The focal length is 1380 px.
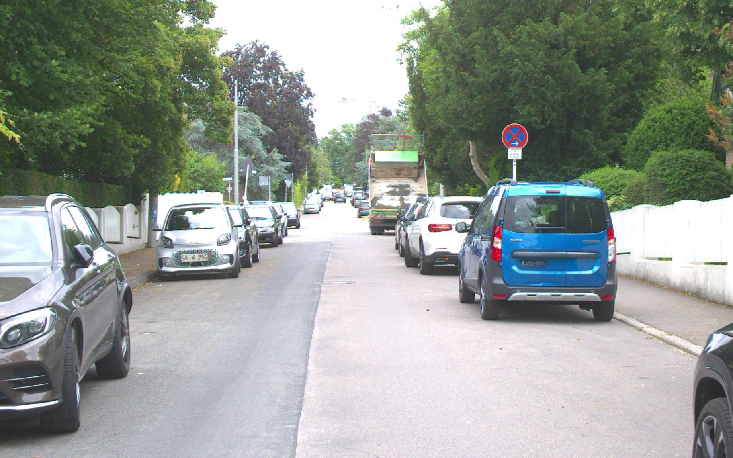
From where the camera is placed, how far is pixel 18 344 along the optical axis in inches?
345

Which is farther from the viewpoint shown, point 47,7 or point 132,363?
point 47,7

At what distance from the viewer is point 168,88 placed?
32256 mm

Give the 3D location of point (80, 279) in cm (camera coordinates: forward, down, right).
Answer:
(994, 36, -206)

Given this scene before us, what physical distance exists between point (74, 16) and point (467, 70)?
21.0m

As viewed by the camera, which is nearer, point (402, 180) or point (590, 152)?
point (590, 152)

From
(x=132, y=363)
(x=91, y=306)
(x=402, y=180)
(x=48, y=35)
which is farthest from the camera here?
(x=402, y=180)

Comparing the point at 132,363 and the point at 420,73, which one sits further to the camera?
the point at 420,73

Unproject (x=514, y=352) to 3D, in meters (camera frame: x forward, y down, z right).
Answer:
(14.40, 1.28, 1.55)

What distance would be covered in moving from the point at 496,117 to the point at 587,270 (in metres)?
25.3

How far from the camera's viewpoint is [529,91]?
4102 cm

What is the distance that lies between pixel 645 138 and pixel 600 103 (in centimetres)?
256

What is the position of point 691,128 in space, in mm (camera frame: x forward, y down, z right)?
(38501, -2787, 9097)

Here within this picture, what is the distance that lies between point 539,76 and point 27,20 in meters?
20.2

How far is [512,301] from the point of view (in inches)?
683

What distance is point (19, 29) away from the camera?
21.9 m

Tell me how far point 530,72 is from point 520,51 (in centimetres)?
78

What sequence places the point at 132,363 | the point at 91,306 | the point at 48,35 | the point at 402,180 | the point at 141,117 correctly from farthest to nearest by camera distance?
the point at 402,180 > the point at 141,117 > the point at 48,35 > the point at 132,363 > the point at 91,306

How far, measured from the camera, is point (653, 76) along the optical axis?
4422 cm

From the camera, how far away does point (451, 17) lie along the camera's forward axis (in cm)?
4315

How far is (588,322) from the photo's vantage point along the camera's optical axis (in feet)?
59.1

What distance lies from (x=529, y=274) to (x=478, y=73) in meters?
26.5

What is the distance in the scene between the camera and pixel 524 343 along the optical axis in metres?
15.3
